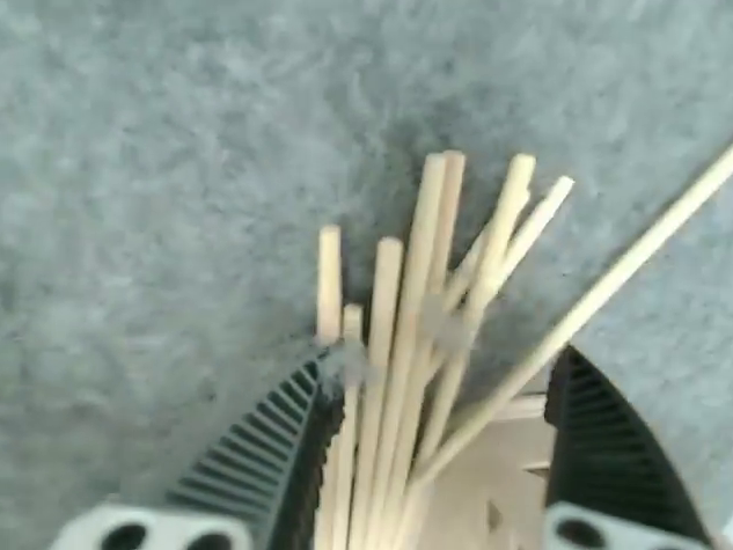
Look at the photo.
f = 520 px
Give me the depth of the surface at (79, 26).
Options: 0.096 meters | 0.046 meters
0.096 meters
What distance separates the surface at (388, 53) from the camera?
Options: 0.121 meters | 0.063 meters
0.121 meters
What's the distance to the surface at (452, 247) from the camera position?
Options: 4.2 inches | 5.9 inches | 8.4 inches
5.9 inches
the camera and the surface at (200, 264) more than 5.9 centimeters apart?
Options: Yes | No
Yes
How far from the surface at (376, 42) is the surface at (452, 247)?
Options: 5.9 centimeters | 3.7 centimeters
5.9 centimeters
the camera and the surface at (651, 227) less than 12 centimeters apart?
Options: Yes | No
No
